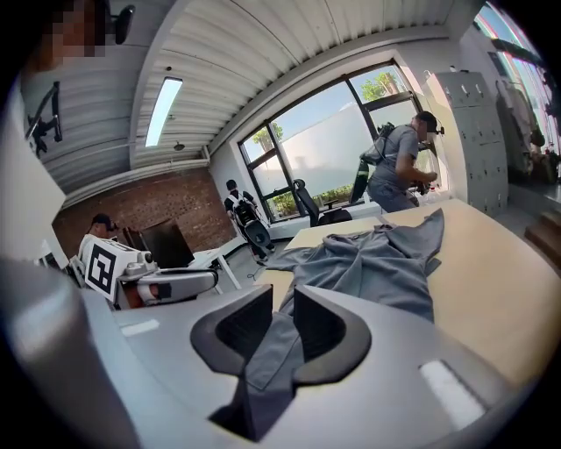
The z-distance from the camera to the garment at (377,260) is 34.1 cm.
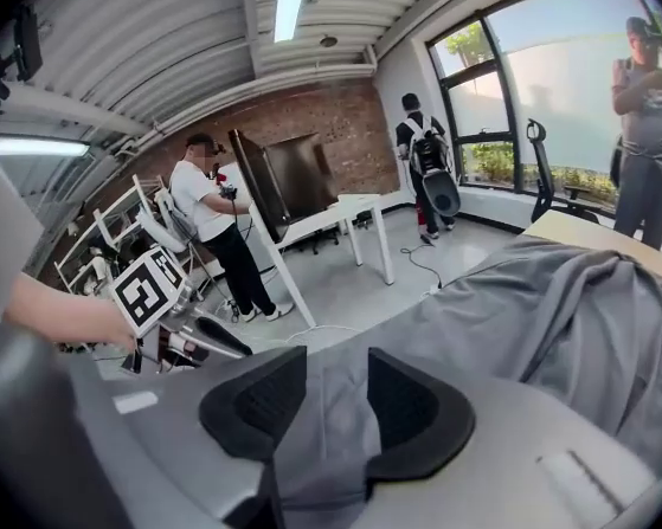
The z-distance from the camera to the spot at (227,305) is 197.8 cm.
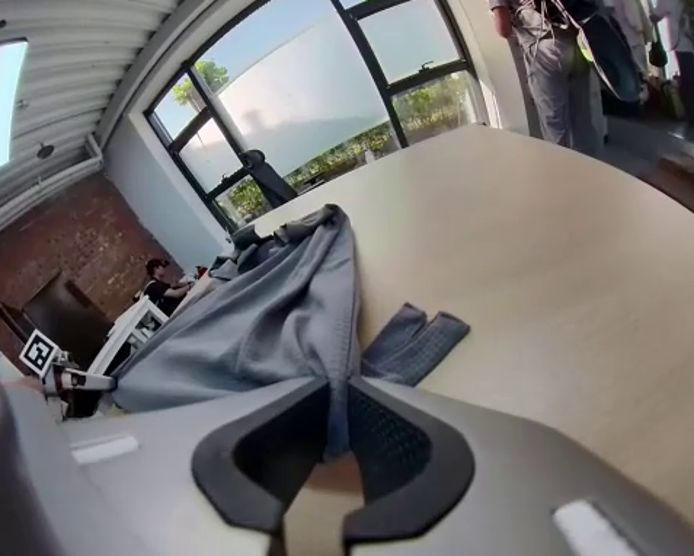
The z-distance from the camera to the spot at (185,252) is 284.2 cm.
